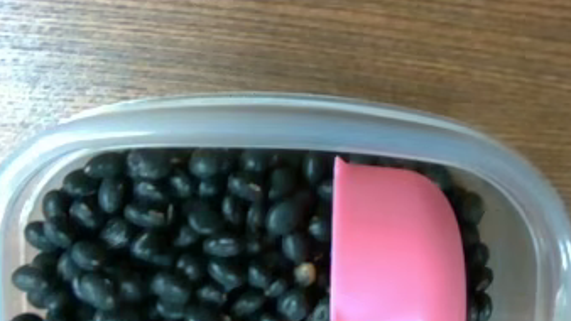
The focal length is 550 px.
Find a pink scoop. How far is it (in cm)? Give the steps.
Location: (399, 255)
Opposite edges: (331, 291), (462, 293)
Span in pixels = sqrt((462 - 331)**2 + (293 - 291)**2) = 131 px
Real span ~ 3.4 cm
Depth = focal length * real span / span in pixels = 550 * 3.4 / 131 = 14.3 cm
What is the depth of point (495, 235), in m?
0.209
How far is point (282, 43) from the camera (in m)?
0.201
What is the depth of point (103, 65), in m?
0.206
